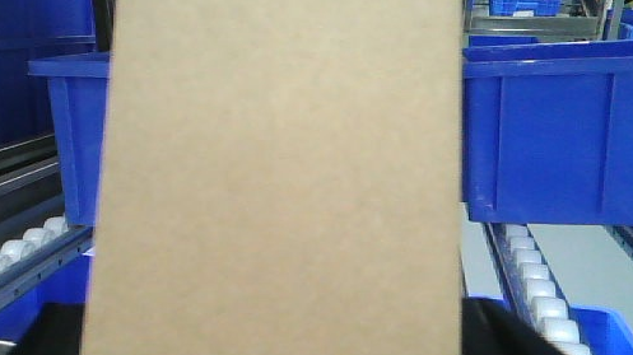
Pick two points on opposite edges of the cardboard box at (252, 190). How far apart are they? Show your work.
True span ≈ 4.7 cm
Edges: (100, 190), (458, 191)
Apparent span = √((458 - 100)² + (191 - 190)²) = 358 px
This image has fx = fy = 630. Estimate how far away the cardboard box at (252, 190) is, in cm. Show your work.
Depth = focal length × true span / apparent span = 630 × 4.7 / 358 = 8.3 cm
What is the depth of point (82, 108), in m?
0.628
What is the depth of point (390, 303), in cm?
8.0
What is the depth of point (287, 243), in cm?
8.2
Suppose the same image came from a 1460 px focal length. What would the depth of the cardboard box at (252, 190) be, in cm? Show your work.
Depth = focal length × true span / apparent span = 1460 × 4.7 / 358 = 19.2 cm
